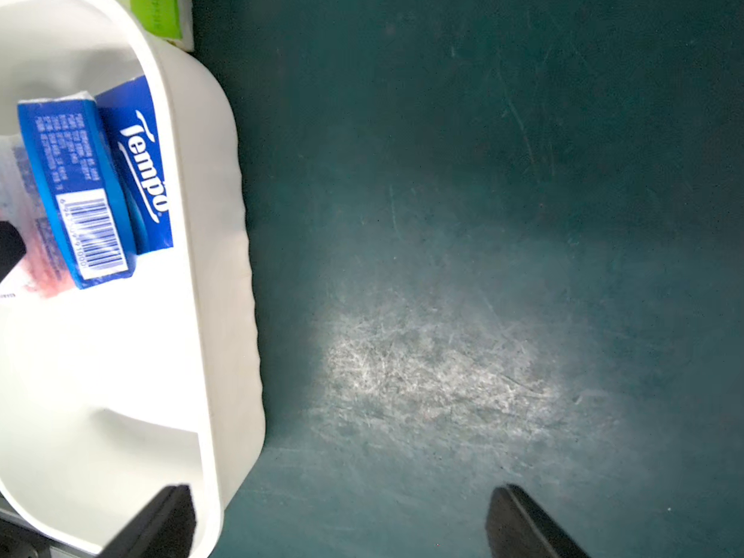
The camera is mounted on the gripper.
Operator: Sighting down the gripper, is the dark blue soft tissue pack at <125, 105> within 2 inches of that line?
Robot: no
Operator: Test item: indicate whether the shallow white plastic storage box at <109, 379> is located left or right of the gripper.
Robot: left
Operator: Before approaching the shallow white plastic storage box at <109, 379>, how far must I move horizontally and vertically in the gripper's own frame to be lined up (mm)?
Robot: 157 millimeters left and 89 millimeters down
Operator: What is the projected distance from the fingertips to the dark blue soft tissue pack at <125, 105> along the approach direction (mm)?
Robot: approx. 134 millimeters
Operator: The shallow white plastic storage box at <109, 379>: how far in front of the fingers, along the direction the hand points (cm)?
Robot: approx. 15.8 centimeters
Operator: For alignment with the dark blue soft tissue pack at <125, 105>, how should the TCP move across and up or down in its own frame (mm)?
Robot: 98 millimeters left and 75 millimeters up
